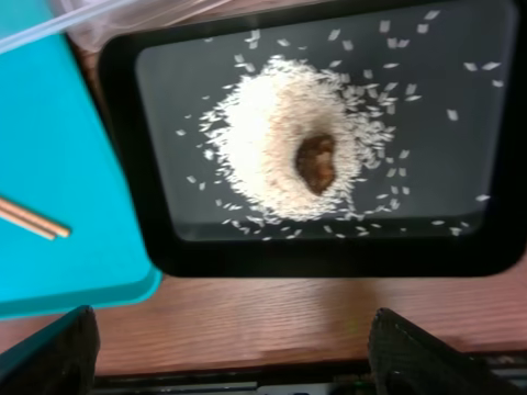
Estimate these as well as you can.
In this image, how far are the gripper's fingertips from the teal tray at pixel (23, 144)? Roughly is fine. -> ~30 centimeters
